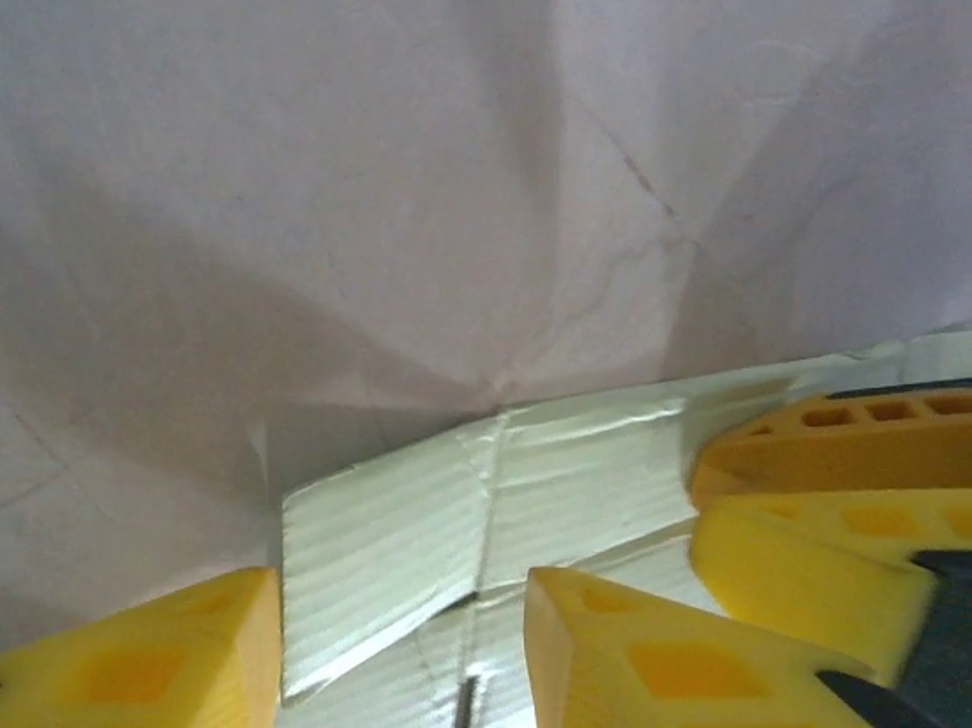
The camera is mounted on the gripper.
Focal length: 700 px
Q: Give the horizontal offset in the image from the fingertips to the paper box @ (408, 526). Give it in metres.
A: 0.001m right
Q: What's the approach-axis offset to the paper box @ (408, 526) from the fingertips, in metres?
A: 0.022m
